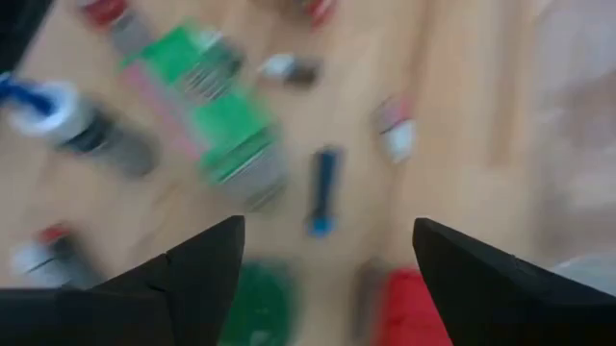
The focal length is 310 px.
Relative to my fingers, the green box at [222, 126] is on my left.
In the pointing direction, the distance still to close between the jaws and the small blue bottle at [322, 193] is 132 millimetres.
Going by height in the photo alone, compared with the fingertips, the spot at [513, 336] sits lower.
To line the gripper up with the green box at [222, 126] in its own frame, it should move 45 millimetres left and 29 millimetres up.
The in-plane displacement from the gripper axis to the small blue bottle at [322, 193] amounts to 3 millimetres right and 46 millimetres down.
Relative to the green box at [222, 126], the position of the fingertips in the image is lower.
